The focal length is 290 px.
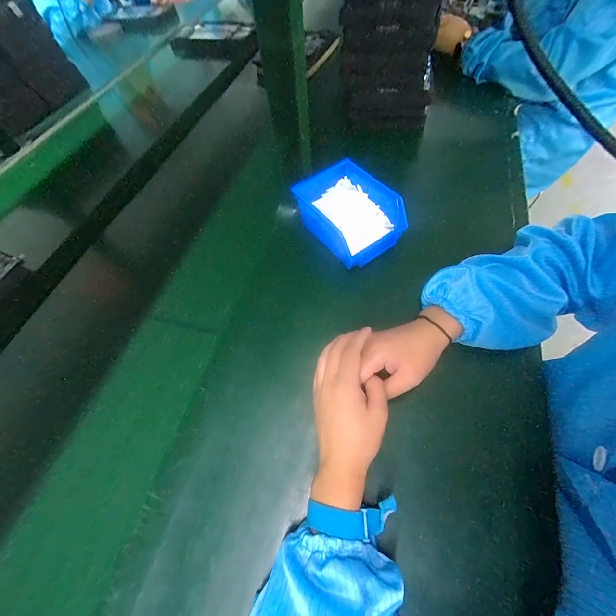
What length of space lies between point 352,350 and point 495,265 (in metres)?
0.21

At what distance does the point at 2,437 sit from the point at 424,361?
1.809 feet

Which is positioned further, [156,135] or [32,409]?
[156,135]

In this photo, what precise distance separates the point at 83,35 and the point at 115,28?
128mm

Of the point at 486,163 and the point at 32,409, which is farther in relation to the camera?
the point at 486,163

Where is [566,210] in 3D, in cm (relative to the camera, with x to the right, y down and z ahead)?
(128.8, -48.8, 143.1)

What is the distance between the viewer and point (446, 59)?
706 mm

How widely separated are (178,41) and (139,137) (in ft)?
1.64

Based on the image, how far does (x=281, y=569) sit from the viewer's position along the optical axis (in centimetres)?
22.7

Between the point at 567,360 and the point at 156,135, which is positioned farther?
the point at 156,135

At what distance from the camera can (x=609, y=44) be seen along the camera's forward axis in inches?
21.11

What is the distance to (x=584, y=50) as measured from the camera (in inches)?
21.42

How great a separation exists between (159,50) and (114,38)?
17.5 cm

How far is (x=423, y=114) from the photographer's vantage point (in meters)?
0.59

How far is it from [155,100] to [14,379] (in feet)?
4.21

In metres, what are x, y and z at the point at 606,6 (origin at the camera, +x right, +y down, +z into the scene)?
(0.529, -0.533, 0.508)

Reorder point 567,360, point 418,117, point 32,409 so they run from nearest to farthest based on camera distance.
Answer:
point 567,360
point 32,409
point 418,117

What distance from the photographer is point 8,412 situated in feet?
1.33

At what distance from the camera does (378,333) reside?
319 mm

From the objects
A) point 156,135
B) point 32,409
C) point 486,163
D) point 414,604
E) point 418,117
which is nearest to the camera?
point 414,604

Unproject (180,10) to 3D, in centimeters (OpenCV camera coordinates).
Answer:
(-54.3, -126.2, 121.9)

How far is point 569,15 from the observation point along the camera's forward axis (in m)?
0.55

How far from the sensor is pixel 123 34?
1022 millimetres
